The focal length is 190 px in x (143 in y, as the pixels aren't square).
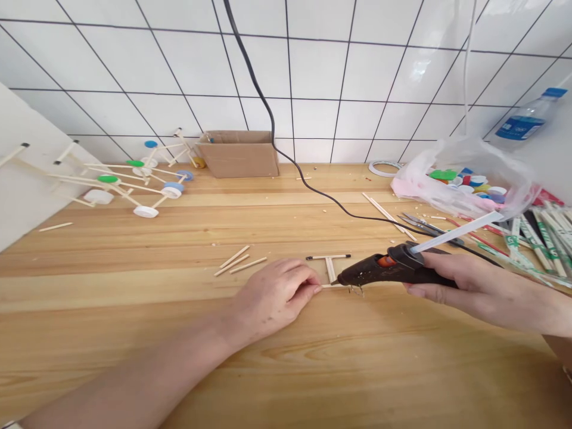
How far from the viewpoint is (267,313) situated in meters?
0.185

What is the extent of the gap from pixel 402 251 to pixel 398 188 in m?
0.282

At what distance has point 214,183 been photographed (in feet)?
1.495

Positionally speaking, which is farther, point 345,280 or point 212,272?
point 212,272

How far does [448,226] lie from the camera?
0.299 m

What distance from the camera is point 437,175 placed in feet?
1.244

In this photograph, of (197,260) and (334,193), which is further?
(334,193)

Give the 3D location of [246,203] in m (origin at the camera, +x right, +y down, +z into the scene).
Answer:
(-0.076, -0.031, 0.396)

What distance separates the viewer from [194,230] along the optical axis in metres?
0.346

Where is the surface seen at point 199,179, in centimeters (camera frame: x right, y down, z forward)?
(-19.3, -10.5, 46.8)

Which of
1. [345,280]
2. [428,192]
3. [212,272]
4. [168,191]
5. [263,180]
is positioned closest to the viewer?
[345,280]

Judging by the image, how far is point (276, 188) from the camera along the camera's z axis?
0.428 metres

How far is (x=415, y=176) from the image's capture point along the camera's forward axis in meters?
0.333

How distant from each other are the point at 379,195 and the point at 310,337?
34.3cm

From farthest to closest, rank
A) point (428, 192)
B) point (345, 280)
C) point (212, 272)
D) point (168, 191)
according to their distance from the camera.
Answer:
point (168, 191), point (428, 192), point (212, 272), point (345, 280)

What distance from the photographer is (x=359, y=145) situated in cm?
45.2

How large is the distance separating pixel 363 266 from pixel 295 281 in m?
0.076

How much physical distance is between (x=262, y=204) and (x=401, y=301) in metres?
0.311

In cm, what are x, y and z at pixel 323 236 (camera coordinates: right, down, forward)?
(6.3, 5.0, 30.9)

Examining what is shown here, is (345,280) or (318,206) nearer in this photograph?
(345,280)

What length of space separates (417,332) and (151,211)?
1.468ft

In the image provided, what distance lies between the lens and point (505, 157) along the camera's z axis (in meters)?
0.265

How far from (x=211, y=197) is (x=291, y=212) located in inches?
6.91
